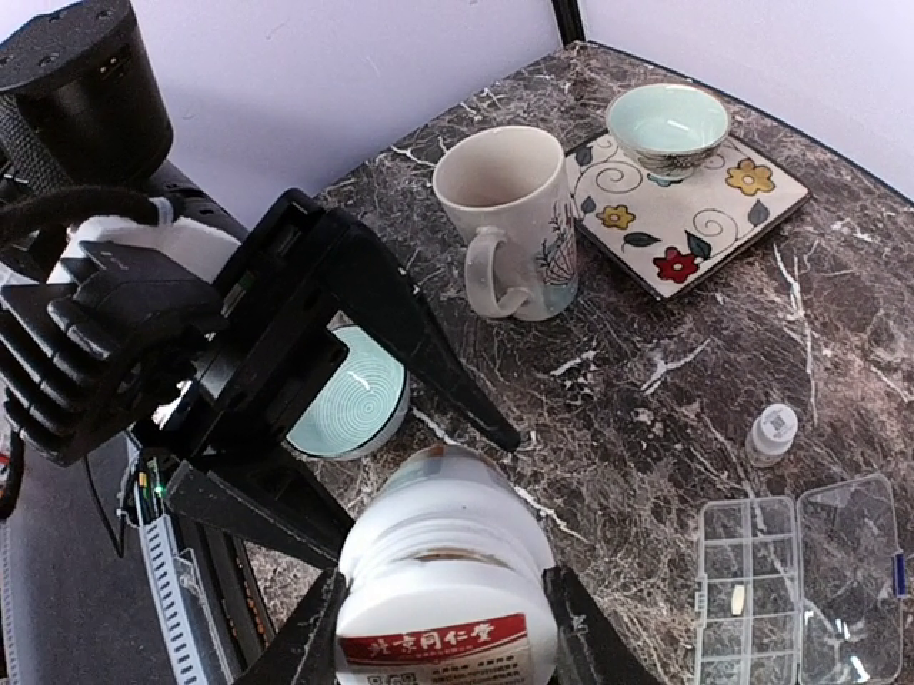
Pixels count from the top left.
Operator: If arms enter from the left and right edges of the photo and the nearer arm always does the grasp, should the right arm take the flowered plate at pixel (714, 214)?
Robot: Yes.
Operator: If you pull the flowered plate at pixel (714, 214) toward the centre of the photo, on which side of it are you, left or right?
Robot: Left.
